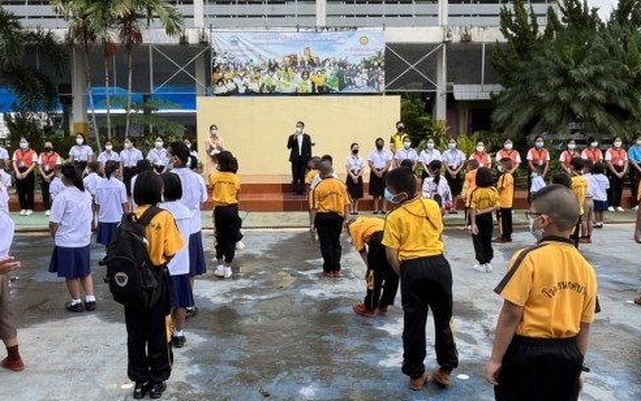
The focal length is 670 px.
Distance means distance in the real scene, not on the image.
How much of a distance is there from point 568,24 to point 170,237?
18838 mm

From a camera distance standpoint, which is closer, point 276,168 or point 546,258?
point 546,258

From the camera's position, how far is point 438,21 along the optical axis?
23.5 m

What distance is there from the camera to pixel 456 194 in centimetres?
1474

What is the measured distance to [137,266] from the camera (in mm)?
4462

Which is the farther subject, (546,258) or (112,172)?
(112,172)

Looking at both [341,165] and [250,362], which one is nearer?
[250,362]

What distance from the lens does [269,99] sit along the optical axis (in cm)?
1826

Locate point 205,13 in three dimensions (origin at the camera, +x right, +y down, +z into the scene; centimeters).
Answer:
(-398, -646, 2307)

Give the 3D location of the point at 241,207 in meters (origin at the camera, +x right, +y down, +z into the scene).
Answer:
(-1.73, 0.16, 14.72)

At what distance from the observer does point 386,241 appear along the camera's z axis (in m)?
4.99

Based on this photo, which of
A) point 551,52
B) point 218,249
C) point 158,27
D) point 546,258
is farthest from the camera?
point 158,27

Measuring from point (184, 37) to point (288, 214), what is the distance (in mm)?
9814

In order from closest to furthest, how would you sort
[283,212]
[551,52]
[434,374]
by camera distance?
[434,374], [283,212], [551,52]

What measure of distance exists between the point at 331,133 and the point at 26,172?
26.2ft

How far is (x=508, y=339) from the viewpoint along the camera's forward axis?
10.8 feet

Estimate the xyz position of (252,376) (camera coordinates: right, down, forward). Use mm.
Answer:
(-529, 1362, 5203)

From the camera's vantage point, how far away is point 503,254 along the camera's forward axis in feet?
33.6

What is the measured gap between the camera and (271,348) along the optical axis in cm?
589

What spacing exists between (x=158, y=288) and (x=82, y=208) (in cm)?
249

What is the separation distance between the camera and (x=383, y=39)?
19.2 meters

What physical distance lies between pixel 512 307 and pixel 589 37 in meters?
17.2

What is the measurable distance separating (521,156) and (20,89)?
1434 centimetres
